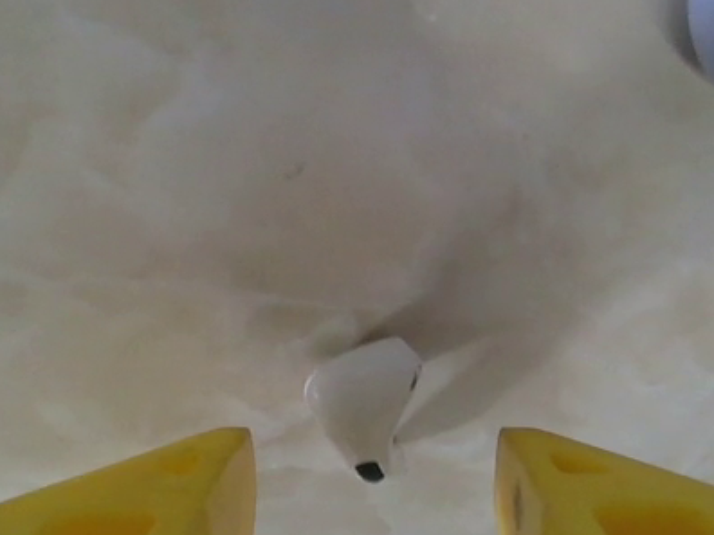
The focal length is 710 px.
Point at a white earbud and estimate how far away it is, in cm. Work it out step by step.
Pixel: (357, 395)
Edge pixels: (307, 385), (401, 416)
Apparent span = sqrt((401 - 307)**2 + (416 - 385)**2) = 99 px
Real span ~ 1.4 cm
Distance from the camera = focal length * real span / apparent span = 710 * 1.4 / 99 = 10.0 cm
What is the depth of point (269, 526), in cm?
12.0
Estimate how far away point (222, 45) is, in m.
0.07
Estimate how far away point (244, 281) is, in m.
0.09
